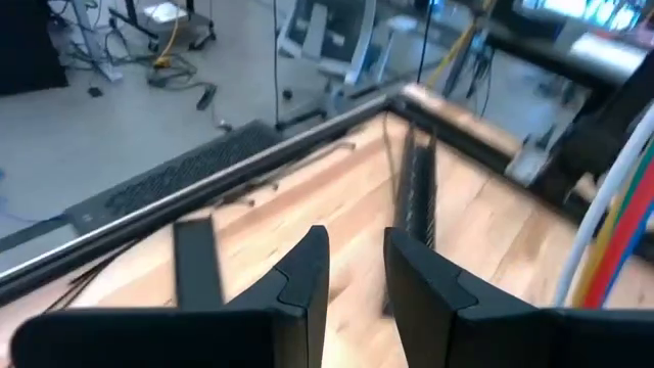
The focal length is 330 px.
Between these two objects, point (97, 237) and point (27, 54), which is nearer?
point (97, 237)

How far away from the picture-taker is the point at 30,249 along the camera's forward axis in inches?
48.50

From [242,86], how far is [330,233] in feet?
6.866

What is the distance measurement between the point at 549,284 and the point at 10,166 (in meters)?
2.062

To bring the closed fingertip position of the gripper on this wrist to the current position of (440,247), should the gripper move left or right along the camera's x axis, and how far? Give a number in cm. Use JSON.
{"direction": "right", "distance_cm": 15.6}

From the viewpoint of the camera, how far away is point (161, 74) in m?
2.242

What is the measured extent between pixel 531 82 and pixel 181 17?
315.4 centimetres

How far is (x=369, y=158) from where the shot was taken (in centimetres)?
61.9

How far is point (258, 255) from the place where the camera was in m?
0.433

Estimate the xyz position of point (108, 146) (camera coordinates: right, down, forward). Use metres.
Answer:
(-1.141, -0.209, 1.695)

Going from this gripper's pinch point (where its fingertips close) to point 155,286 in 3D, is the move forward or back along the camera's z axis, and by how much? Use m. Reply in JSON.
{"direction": "forward", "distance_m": 0.270}

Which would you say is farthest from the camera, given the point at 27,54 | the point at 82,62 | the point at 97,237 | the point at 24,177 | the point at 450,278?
the point at 82,62

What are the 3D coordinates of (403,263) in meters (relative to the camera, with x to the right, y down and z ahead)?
(0.019, 0.020, 0.085)

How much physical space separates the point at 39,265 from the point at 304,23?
1629 millimetres

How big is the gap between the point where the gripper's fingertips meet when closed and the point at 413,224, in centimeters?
41.9

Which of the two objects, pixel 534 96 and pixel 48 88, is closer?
pixel 48 88

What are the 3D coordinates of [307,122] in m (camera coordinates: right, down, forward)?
(-0.142, -0.408, 2.083)

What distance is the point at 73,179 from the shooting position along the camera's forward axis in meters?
1.505

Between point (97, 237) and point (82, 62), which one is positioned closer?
point (97, 237)

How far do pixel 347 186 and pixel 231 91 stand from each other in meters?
1.953

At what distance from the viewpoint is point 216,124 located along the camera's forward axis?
6.502 feet

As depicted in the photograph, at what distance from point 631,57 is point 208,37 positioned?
8.844 feet

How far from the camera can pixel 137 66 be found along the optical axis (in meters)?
2.280

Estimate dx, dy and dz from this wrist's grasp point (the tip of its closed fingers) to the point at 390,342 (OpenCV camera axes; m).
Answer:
(0.060, 0.161, 0.271)

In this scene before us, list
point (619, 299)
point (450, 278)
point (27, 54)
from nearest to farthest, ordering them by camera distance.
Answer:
1. point (450, 278)
2. point (619, 299)
3. point (27, 54)

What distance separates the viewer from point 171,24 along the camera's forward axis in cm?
246.3

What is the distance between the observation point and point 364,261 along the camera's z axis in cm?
45.5
